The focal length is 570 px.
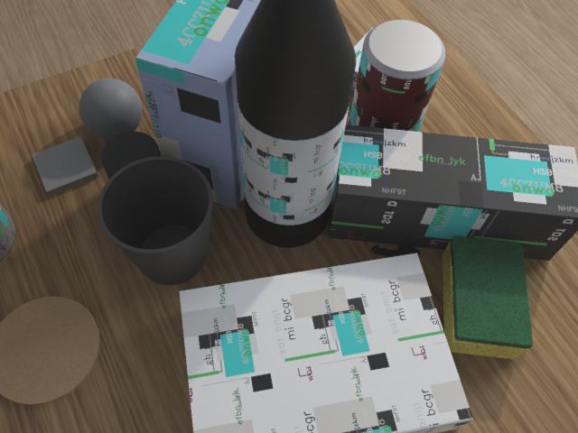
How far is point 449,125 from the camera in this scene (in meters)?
0.572

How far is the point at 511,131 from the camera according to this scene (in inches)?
22.48

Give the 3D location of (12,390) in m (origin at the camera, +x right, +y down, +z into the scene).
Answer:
(-0.206, 0.129, 0.425)

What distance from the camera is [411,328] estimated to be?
0.426m

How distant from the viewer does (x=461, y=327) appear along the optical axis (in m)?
0.429

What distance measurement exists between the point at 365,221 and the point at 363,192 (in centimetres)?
3.8

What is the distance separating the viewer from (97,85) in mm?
512

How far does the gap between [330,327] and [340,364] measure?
0.093 feet

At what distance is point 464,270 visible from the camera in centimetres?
45.3

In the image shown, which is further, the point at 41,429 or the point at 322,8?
the point at 41,429

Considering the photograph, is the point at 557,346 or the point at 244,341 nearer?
the point at 244,341

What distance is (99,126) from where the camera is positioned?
1.683 feet

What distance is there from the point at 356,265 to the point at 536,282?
6.42 inches

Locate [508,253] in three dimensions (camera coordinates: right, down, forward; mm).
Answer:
(177, 30, 461)

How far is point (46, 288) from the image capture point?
1.547ft

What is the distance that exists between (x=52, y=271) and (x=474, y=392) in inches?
13.94

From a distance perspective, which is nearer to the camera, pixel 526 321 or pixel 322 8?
pixel 322 8

